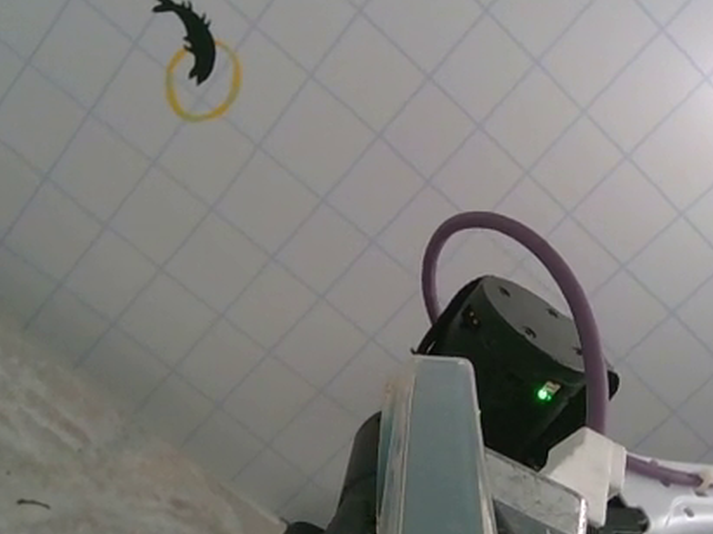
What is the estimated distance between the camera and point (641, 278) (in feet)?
2.26

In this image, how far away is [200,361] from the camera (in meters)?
0.75

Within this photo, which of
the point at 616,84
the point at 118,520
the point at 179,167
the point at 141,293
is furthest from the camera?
the point at 141,293

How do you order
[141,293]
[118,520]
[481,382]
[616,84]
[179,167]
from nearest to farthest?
[481,382] < [118,520] < [616,84] < [179,167] < [141,293]

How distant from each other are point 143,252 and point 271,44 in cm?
24.8

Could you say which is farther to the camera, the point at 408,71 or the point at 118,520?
the point at 408,71

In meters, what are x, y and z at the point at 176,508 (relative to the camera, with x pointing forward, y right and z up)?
(0.637, -0.168, -0.226)

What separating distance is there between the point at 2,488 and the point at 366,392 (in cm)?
35.7

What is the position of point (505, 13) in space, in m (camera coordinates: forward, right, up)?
(0.621, 0.137, 0.231)

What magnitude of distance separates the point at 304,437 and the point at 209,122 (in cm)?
35.7

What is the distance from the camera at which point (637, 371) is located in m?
0.72

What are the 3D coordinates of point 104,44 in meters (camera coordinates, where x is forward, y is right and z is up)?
(0.656, -0.232, 0.206)

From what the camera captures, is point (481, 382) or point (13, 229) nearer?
point (481, 382)

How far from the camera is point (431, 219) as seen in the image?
68.5 cm

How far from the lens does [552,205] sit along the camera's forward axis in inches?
26.42

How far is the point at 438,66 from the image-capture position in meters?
0.64

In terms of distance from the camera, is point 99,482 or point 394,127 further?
point 394,127

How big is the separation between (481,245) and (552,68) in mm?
182

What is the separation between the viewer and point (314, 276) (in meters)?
0.71

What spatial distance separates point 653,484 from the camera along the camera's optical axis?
346mm

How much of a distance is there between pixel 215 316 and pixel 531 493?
59.8 centimetres

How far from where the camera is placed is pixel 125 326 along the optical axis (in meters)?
0.74

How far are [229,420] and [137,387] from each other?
107 millimetres
